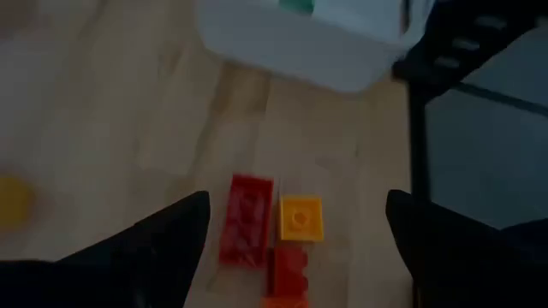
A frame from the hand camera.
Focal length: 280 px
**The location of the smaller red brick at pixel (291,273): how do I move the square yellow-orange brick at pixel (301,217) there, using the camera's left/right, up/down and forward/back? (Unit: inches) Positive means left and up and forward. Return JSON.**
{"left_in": 0.3, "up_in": -1.2, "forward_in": -0.9}

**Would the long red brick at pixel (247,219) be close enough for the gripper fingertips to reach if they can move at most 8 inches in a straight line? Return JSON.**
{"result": true}

